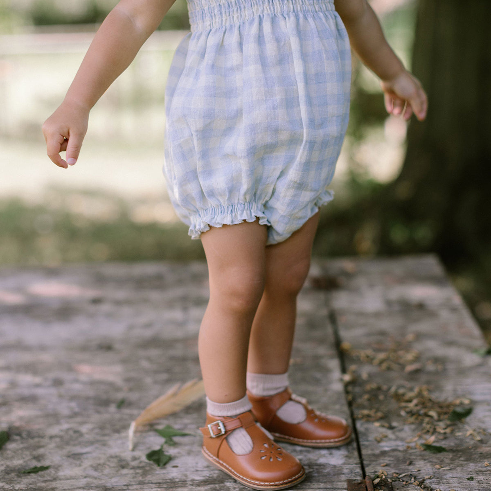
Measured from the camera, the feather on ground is 117 cm away.
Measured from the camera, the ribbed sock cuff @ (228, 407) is 105 cm away.
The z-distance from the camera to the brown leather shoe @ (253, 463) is 103 cm.
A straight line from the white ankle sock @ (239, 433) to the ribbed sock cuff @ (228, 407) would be 4 cm long.
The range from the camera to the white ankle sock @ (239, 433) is 106 cm.
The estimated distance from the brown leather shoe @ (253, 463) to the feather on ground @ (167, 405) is 18 cm.
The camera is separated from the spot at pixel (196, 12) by 101 cm.
